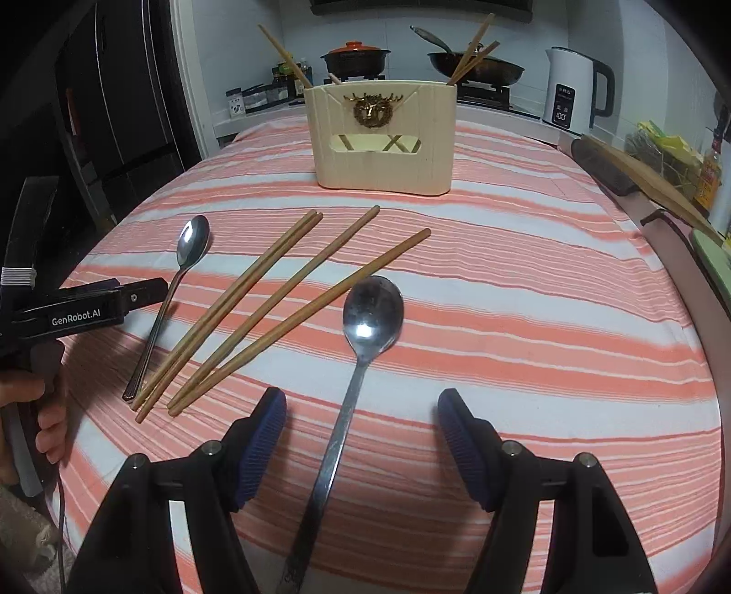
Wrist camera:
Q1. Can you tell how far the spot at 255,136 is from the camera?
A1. 605 millimeters

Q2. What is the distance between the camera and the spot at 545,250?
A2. 207 millimeters

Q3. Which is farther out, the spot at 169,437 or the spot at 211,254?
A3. the spot at 211,254

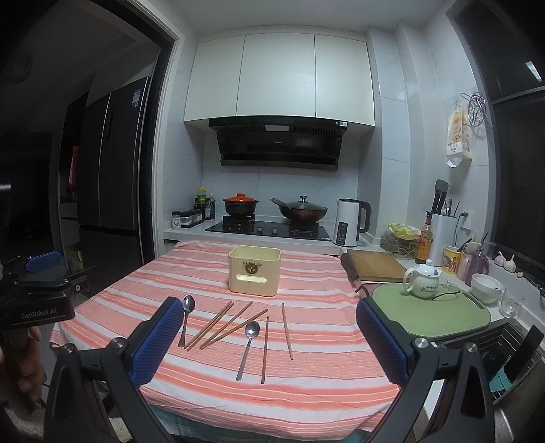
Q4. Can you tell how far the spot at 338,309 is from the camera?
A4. 576 millimeters

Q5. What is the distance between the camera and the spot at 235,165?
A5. 1599 millimeters

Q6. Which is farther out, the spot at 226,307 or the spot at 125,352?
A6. the spot at 226,307

